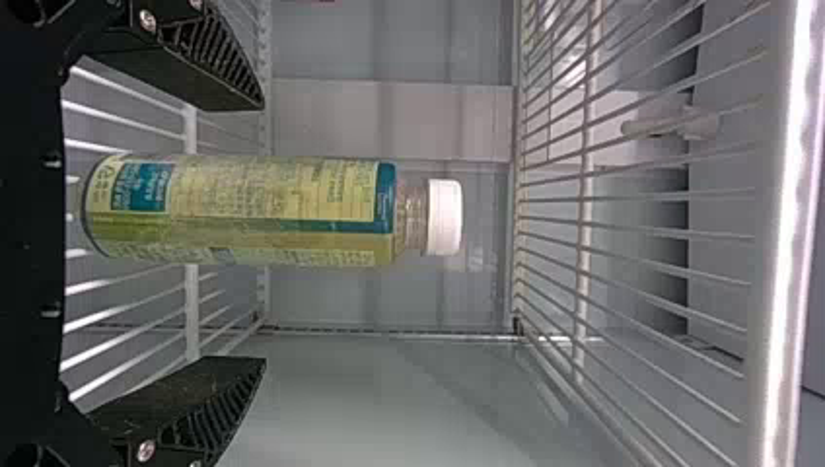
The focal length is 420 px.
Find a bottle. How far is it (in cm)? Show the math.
Pixel: (207, 209)
Opposite edges: (80, 207), (461, 215)
Span in pixels = sqrt((461 - 80)^2 + (215 - 207)^2) = 381 px
True span ≈ 17.8 cm
Depth = focal length * true span / span in pixels = 420 * 17.8 / 381 = 19.6 cm
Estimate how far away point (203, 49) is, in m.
0.14
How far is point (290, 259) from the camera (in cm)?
20.8
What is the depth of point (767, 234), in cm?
13.7
